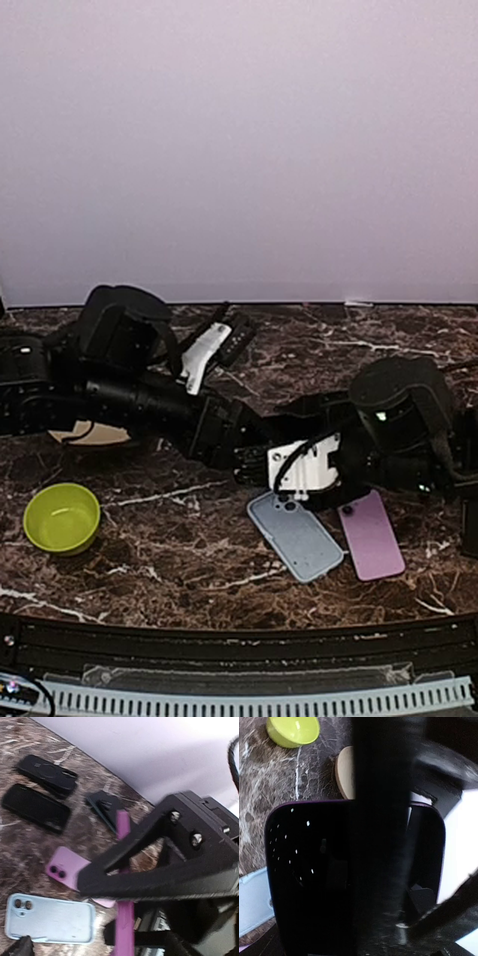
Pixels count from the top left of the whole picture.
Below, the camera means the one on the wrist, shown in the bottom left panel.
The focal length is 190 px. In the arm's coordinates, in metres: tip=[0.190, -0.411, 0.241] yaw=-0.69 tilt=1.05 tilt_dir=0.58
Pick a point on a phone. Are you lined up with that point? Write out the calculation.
Phone: at (121, 934)
Where the gripper would land if lowered straight down: (34, 948)
Gap right in the image ≈ 0.011 m
Gap up in the image ≈ 0.007 m
Image right, in the arm's axes = (cos(yaw), sin(yaw)) = (cos(-0.69), sin(-0.69)) = (0.771, -0.637)
Image up, in the arm's axes = (-sin(yaw), cos(yaw)) = (0.637, 0.771)
Move = gap right * image right + gap up * image up = 0.011 * (0.771, -0.637) + 0.007 * (0.637, 0.771) = (0.013, -0.002) m
New position = tip + move = (0.190, -0.411) + (0.013, -0.002) = (0.203, -0.413) m
Distance to move = sqrt(0.013^2 + (-0.002)^2) = 0.013 m
Lined up (within 0.02 m)? 0.013 < 0.02, so yes
